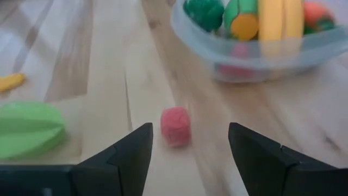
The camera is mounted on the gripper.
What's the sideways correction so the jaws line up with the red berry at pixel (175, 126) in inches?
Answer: Left 0.4 in.
